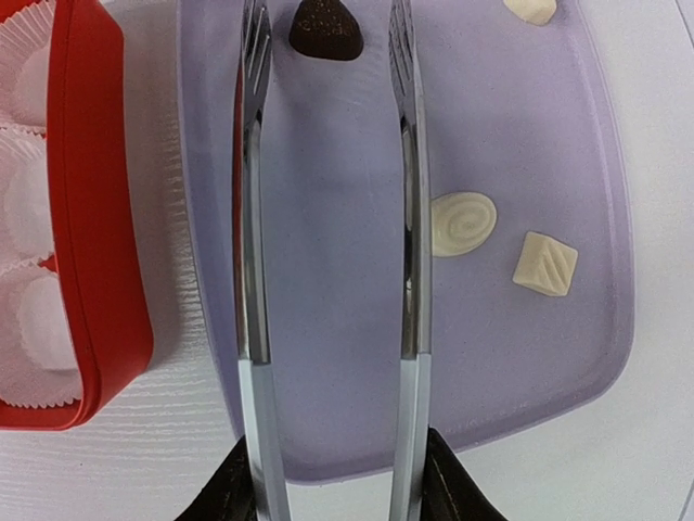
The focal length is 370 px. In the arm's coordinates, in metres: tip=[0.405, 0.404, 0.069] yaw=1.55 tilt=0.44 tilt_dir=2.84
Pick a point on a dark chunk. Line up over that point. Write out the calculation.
Dark chunk: pixel (326, 32)
Where the gripper would land: (317, 374)
Offset right in the image ≈ 0.004 m
Offset up in the image ≈ 0.147 m
Image right, in the arm's axes = (cos(yaw), sin(yaw)) = (cos(1.55), sin(1.55)) = (0.021, 1.000)
Image up, in the arm's axes = (-sin(yaw), cos(yaw)) = (-1.000, 0.021)
Move = offset right · image right + offset up · image up = 0.004 · (0.021, 1.000) + 0.147 · (-1.000, 0.021) = (-0.147, 0.007) m
Target = tip + move = (0.405, 0.404) + (-0.147, 0.007) = (0.258, 0.411) m
Length of the move = √((-0.147)² + 0.007²) = 0.147 m
Lined up already (within 0.02 m)? 0.147 ≥ 0.02, so no
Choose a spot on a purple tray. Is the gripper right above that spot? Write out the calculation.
Purple tray: pixel (522, 127)
Where the gripper would land: (317, 374)
Offset right in the image ≈ 0.103 m
Offset up in the image ≈ 0.114 m
Image right, in the arm's axes = (cos(yaw), sin(yaw)) = (cos(1.55), sin(1.55)) = (0.021, 1.000)
Image up, in the arm's axes = (-sin(yaw), cos(yaw)) = (-1.000, 0.021)
Move = offset right · image right + offset up · image up = 0.103 · (0.021, 1.000) + 0.114 · (-1.000, 0.021) = (-0.112, 0.105) m
Target = tip + move = (0.405, 0.404) + (-0.112, 0.105) = (0.293, 0.509) m
Length of the move = √((-0.112)² + 0.105²) = 0.154 m
Lined up (within 0.02 m)? 0.154 ≥ 0.02, so no
